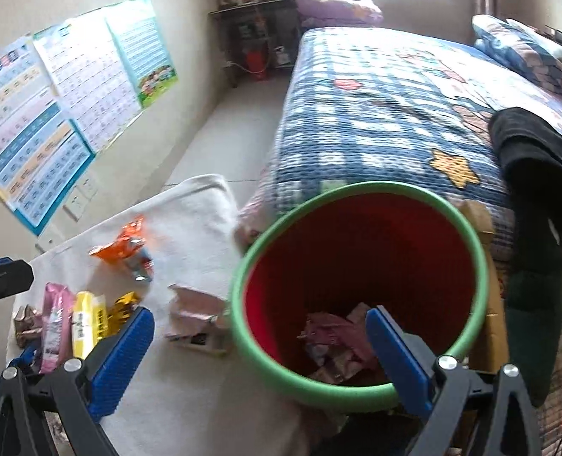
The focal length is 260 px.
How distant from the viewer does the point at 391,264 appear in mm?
328

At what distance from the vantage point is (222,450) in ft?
0.617

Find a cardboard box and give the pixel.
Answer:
[482,232]

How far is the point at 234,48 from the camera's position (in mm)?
1866

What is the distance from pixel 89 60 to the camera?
2.129ft

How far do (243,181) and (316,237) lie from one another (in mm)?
874

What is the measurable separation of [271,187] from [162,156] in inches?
43.19

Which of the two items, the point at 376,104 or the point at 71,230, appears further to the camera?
the point at 71,230

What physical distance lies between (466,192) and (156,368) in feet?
1.579

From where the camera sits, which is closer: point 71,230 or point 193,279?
point 193,279

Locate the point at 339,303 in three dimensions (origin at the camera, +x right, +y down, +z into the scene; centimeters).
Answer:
(8.4, 10.6, 35.5)

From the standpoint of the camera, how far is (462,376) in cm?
5.5

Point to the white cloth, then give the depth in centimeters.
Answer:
(186, 393), 23.2 centimeters

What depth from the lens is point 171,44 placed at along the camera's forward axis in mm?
1144

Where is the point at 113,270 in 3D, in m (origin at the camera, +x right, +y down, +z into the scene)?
(-0.270, 0.068, 0.356)

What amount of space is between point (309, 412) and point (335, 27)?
6.307 feet

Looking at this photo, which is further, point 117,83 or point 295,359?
point 117,83

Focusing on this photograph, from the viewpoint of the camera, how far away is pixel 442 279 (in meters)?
0.257

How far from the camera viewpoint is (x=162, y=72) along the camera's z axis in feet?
3.694
